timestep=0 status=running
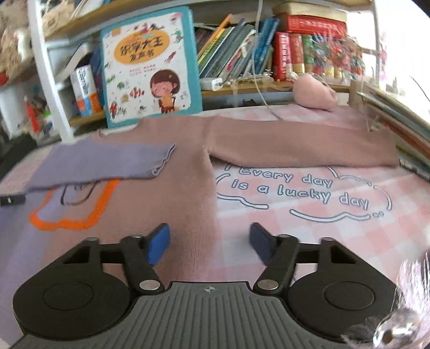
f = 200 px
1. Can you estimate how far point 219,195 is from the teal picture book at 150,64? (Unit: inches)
14.8 in
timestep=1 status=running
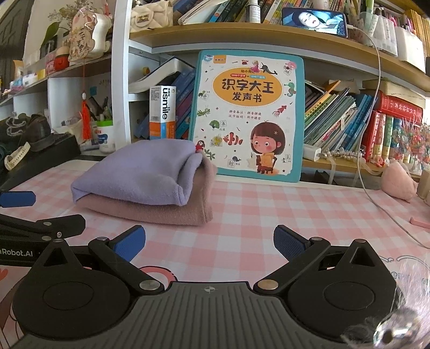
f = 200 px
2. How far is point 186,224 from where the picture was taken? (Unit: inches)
9.5 in
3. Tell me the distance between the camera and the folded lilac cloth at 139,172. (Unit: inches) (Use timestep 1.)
10.8 in
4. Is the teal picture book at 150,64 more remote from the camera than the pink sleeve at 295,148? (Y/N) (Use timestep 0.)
Y
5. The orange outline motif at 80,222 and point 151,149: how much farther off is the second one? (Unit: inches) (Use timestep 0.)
3.9 in
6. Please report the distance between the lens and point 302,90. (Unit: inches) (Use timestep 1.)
14.4 in
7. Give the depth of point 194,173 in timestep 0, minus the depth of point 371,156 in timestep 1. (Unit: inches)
-6.5 in
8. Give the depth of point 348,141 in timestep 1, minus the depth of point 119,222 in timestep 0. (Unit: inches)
9.1 in
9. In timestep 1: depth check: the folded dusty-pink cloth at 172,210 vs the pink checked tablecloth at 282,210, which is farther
the pink checked tablecloth
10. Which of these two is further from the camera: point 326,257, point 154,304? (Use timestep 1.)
point 326,257
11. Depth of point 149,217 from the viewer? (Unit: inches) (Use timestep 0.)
7.4 in
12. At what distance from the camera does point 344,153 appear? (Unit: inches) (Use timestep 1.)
16.5 in
